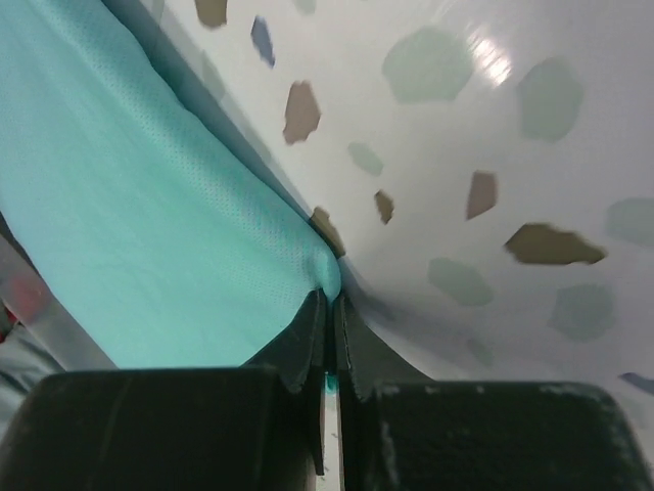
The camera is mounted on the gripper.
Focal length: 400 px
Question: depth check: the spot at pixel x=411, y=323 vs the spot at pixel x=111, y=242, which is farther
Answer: The spot at pixel x=111, y=242.

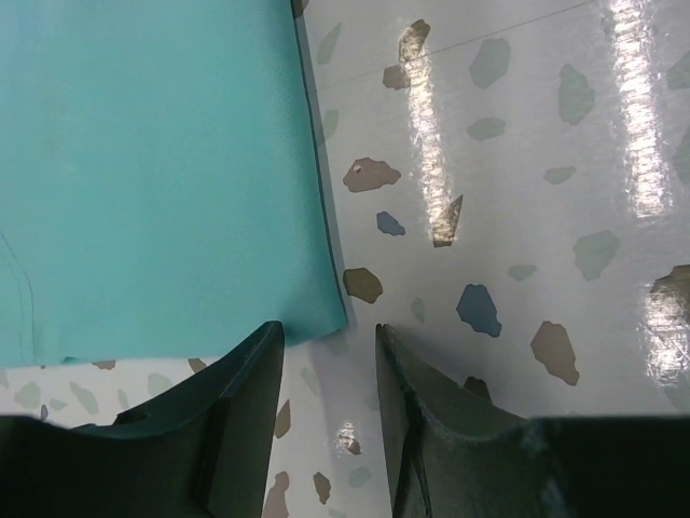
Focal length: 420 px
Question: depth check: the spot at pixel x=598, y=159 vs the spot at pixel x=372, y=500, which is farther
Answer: The spot at pixel x=372, y=500.

